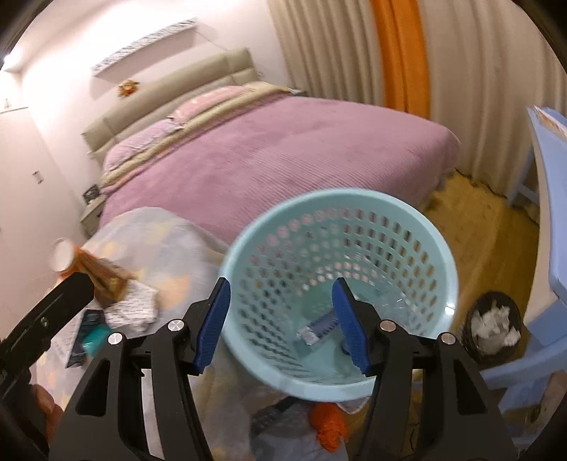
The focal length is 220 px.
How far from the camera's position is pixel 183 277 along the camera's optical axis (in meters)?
0.25

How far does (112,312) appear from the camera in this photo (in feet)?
0.67

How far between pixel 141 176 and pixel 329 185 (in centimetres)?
125.7

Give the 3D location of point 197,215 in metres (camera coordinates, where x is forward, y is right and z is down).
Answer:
(0.674, -0.279, -0.051)

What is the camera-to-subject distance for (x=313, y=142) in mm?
829

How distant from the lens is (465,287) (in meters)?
0.72

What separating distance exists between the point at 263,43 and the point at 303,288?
2680 mm

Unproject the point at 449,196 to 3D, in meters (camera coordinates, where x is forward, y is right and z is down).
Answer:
(1.110, 1.081, -0.224)

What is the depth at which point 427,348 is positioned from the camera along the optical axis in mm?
61

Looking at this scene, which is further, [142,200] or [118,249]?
[142,200]

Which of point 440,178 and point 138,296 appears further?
point 440,178

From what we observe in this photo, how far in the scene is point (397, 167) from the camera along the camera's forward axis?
0.63 metres

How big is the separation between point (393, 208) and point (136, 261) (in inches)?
15.39

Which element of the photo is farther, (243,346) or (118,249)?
(118,249)

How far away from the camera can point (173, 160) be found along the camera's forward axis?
46.95 inches

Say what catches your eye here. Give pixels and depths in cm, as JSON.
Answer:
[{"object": "bed", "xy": [266, 149], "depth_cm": 88.9}, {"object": "basket", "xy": [313, 281], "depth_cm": 41.3}]

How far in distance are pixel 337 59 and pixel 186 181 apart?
170.9 cm

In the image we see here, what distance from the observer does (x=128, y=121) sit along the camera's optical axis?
1467mm
